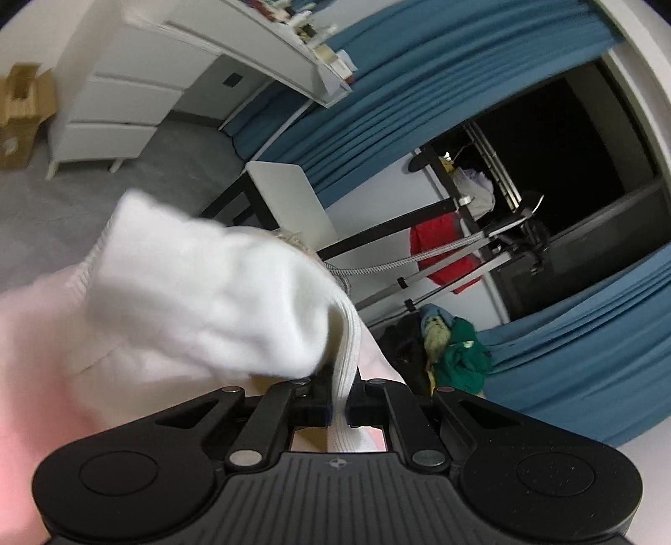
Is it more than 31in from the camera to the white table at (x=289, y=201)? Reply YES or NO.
YES.
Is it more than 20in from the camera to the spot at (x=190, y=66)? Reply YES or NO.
YES.
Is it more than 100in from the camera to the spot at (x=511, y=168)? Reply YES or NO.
NO.
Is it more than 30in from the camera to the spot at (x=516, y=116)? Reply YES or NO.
YES.
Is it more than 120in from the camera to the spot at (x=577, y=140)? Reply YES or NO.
NO.
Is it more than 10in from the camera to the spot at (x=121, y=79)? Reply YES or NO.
YES.
